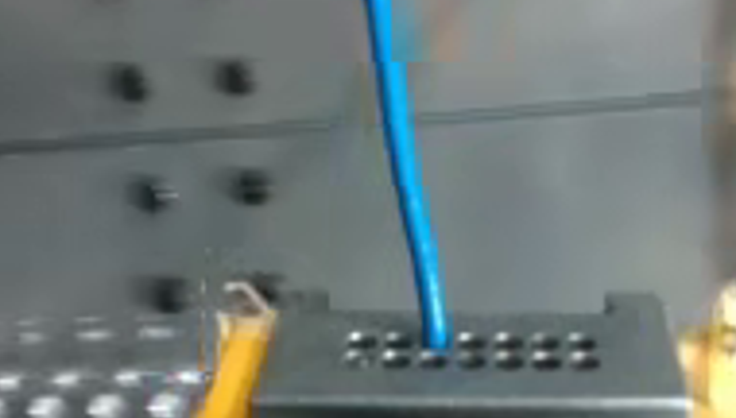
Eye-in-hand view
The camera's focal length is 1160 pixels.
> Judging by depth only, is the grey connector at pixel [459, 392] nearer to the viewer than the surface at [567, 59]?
yep
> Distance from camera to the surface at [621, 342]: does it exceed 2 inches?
yep
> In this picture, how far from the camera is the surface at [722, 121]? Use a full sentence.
The camera is separated from the surface at [722, 121] by 11.4 inches.
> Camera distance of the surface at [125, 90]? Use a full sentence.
The range from the camera to the surface at [125, 90] is 13.1 inches.
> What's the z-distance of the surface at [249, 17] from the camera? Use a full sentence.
The range from the camera to the surface at [249, 17] is 12.5 inches.
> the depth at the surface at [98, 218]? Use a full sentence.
Looking through the camera, the surface at [98, 218] is about 13.6 inches away.
